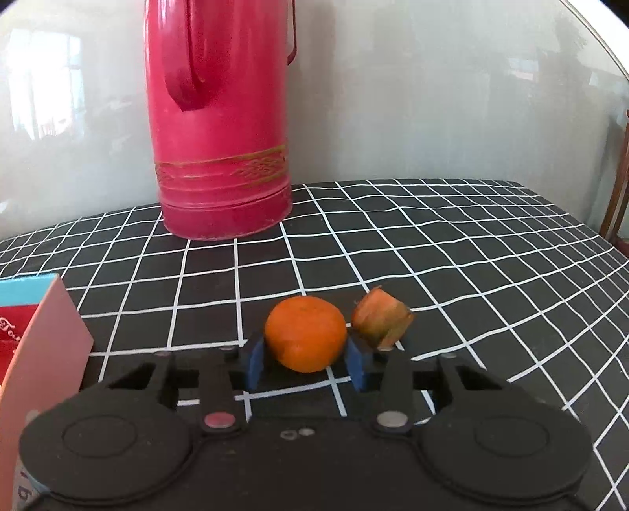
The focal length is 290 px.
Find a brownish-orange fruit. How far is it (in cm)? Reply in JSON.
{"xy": [304, 329], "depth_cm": 13.1}
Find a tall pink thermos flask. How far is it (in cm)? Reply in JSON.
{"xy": [215, 56], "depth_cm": 17.4}
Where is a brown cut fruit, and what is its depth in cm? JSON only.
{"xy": [381, 318], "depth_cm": 14.0}
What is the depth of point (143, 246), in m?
0.258
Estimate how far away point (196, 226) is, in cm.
26.0
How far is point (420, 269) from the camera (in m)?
0.231
